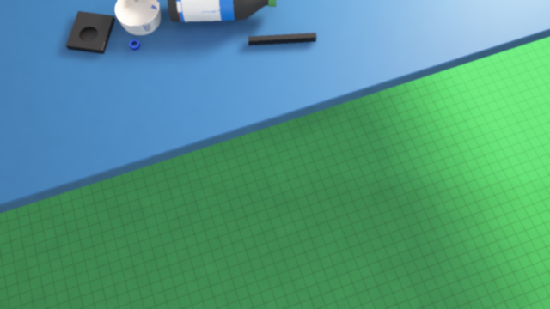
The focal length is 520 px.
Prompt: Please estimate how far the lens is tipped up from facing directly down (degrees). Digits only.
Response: 22

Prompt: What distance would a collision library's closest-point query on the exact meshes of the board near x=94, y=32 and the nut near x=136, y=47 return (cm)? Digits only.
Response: 4.0

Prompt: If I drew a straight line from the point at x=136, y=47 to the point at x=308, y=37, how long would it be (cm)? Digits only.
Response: 29.3

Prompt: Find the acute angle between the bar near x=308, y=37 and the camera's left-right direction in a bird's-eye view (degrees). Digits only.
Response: 4

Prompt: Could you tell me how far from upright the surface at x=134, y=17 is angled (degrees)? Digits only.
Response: 90

